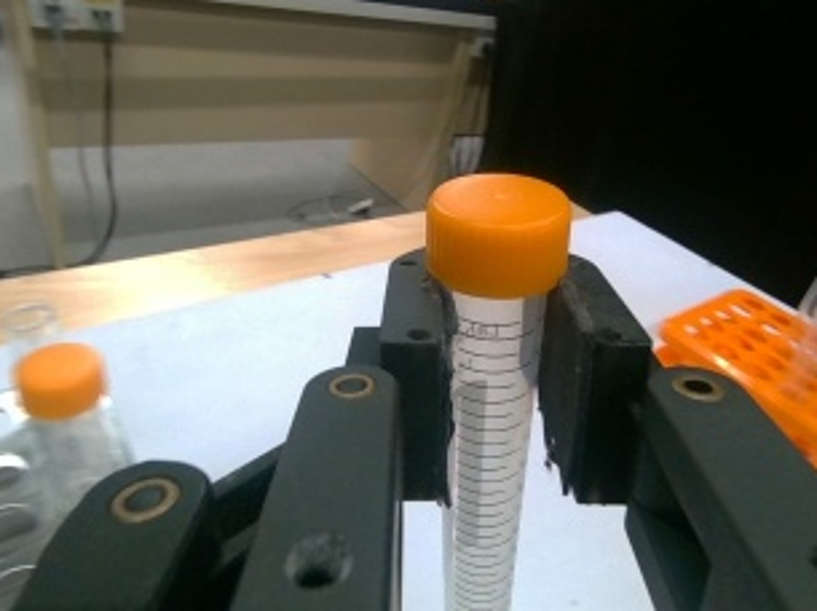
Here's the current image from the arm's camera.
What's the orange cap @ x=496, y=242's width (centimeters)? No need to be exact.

2 centimeters

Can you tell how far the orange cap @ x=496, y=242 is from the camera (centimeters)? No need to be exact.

9 centimeters

